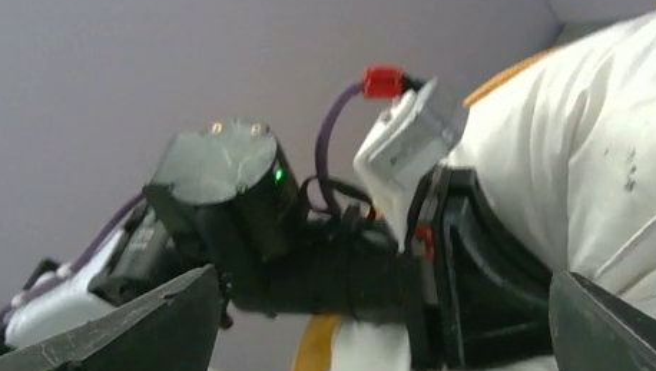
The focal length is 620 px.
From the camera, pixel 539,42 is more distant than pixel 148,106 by 8.7 inches.
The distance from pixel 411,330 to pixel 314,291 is 2.2 inches.
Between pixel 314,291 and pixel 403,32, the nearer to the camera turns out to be pixel 314,291.
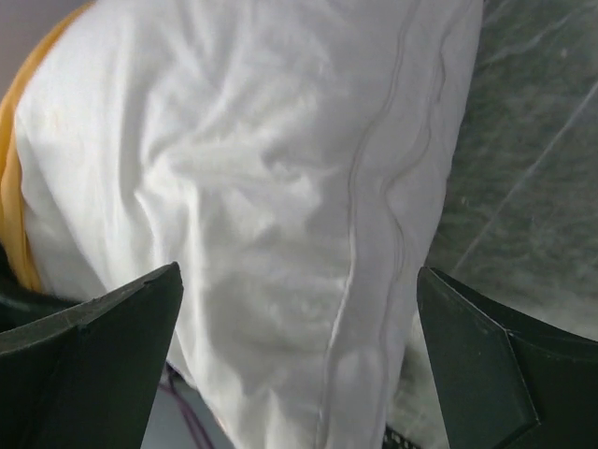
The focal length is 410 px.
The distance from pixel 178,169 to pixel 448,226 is 9.6 inches.
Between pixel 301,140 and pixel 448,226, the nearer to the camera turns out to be pixel 301,140.
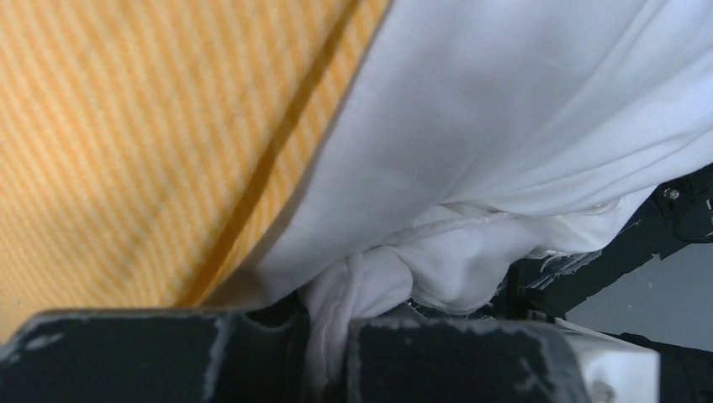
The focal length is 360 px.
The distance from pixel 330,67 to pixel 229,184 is 1.4 inches.
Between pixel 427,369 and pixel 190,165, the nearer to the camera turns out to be pixel 427,369.
